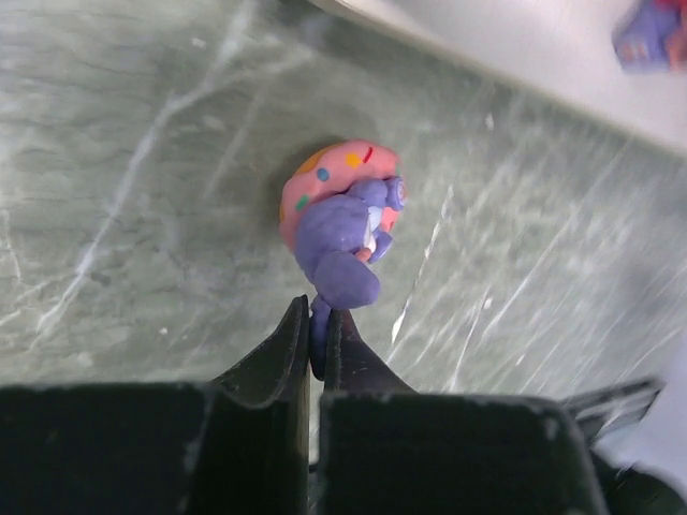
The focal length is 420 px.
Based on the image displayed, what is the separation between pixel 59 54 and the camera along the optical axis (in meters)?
0.14

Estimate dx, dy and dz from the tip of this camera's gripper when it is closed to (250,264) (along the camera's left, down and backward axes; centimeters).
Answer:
(3.9, -1.6, -5.7)

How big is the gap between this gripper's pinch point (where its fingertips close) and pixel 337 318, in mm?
27

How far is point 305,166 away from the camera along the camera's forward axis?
170 millimetres

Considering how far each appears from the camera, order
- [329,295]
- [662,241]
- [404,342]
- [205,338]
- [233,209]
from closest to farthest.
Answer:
[329,295]
[233,209]
[205,338]
[404,342]
[662,241]

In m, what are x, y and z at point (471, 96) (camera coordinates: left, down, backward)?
(-0.071, -0.090, -0.228)

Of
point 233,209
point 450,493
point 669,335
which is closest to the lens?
point 450,493

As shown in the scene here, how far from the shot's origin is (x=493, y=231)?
289 millimetres

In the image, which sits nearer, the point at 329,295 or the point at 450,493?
the point at 450,493

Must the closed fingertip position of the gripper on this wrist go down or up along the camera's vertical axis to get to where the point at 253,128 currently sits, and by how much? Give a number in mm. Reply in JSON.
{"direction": "up", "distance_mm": 74}

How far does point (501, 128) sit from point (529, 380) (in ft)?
0.94

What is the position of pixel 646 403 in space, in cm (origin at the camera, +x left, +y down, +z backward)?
(-50.3, 23.7, -68.5)

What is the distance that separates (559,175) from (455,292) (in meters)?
0.11

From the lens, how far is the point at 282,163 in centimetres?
19.1

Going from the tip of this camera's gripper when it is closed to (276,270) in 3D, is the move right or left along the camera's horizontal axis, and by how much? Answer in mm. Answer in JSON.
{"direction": "left", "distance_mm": 28}

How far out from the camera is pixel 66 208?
0.16 meters

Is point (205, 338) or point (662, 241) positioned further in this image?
point (662, 241)

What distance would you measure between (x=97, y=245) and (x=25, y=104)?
0.179 ft

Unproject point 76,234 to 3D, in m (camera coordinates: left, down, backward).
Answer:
(0.103, -0.010, -0.162)

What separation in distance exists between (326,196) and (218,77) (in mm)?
62

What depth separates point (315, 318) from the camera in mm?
125

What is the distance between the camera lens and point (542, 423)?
1.25 inches

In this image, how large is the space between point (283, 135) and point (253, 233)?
4.7cm

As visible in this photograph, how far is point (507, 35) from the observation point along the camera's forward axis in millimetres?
141

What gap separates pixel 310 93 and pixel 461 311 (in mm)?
198

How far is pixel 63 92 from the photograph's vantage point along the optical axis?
140mm

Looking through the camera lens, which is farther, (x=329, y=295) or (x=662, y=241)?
(x=662, y=241)
